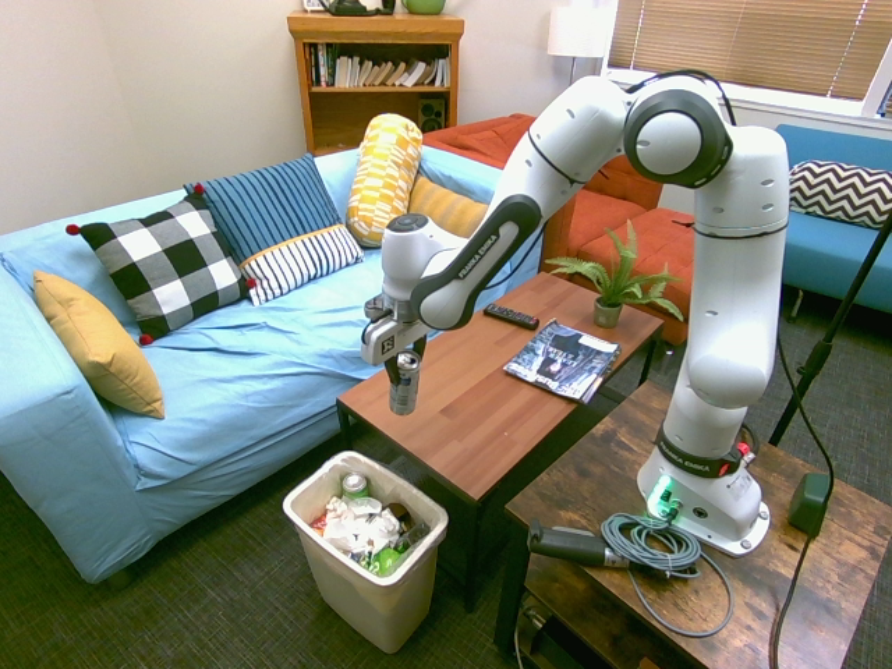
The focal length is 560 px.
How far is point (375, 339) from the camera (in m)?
0.96
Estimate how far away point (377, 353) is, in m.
0.98
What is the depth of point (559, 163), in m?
0.73
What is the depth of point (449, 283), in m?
0.82
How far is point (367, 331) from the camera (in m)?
0.95
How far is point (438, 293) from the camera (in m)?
0.83
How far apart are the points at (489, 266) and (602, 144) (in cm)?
21.8
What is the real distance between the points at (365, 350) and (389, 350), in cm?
4.5
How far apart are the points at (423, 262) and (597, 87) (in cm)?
36.9
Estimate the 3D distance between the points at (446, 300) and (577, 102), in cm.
31.8
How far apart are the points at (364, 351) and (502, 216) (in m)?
0.37
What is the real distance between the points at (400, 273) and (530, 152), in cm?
29.0
